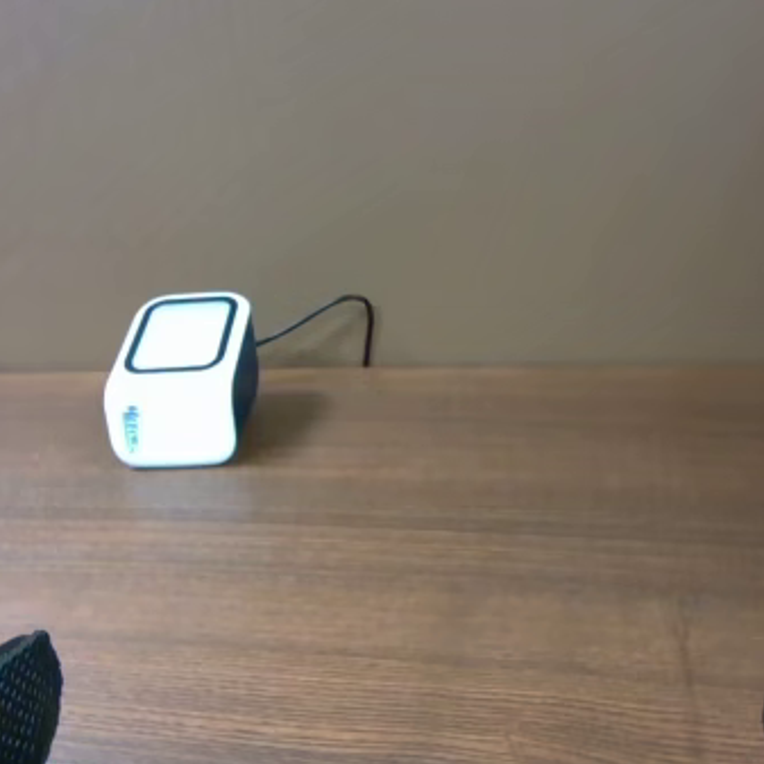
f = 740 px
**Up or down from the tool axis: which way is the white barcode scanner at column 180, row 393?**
Move the gripper down.

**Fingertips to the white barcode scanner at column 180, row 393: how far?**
I estimate 420mm.

